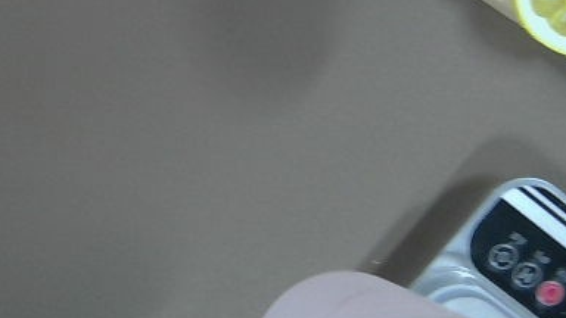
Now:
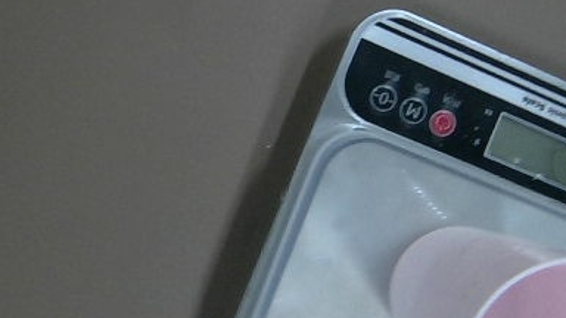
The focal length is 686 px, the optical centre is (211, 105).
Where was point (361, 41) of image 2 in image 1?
[500, 201]
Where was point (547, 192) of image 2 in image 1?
out of view
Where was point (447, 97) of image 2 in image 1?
[562, 271]
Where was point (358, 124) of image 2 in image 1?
[471, 273]
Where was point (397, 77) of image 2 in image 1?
[522, 241]
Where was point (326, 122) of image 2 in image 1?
[442, 263]
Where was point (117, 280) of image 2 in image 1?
out of view
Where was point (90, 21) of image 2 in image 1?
[252, 107]
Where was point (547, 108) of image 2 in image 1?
out of view
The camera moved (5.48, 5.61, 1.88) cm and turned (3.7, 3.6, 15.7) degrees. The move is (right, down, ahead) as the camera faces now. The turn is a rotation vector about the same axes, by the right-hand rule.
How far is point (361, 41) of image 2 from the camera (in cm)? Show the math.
In image 1: (500, 201)
Lens distortion: small
With the camera's turn undone = (500, 201) rotated by (-3.7, -3.6, -15.7) degrees = (474, 168)
Shift in y = 168 − 41 = 127 px
Pixels from centre = 168 − 105 = 63 px
Depth = (focal length × move down − pixels from centre × move ahead) ÷ shift = (686 × 5.61 − 63 × 1.88) ÷ 127 = (3848.46 − 118.44) ÷ 127 = 3730.02 ÷ 127 = 29.4 cm
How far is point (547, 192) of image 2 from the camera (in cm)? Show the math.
In image 1: out of view, so can't triangulate
Estimated depth ≈ 30.9 cm
